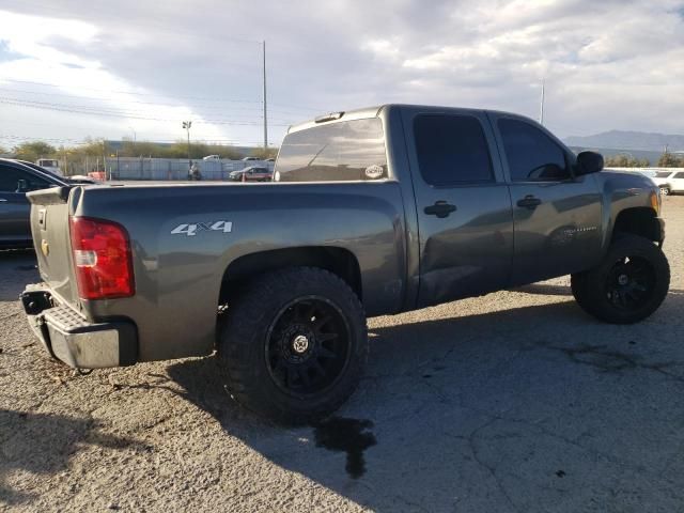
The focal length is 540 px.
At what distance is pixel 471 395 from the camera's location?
12.1 ft

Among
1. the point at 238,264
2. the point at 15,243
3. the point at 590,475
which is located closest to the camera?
the point at 590,475

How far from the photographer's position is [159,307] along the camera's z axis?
112 inches

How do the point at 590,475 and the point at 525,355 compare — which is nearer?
the point at 590,475

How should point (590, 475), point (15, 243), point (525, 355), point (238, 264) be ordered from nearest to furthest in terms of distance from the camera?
point (590, 475) → point (238, 264) → point (525, 355) → point (15, 243)

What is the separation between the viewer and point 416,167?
3824mm

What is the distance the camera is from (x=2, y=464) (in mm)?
2840

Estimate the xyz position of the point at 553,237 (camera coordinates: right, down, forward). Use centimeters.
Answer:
(179, -16, 459)

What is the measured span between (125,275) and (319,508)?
1.48 m

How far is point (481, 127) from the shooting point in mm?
4355

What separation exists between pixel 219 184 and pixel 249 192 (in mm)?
174

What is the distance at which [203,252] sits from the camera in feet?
9.56

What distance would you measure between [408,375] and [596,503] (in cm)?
173

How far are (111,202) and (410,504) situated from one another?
2064 mm

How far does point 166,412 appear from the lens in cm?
346

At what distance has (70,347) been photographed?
2787 millimetres

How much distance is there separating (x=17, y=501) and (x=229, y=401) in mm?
1351

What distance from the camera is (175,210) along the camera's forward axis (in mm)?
2844

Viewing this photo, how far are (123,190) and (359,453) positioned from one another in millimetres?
1885

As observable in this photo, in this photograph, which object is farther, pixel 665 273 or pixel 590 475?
pixel 665 273

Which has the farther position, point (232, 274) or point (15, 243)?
point (15, 243)

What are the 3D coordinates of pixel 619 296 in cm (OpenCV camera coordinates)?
(270, 39, 527)

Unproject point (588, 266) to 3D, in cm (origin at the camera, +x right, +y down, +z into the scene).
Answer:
(227, 9, 498)
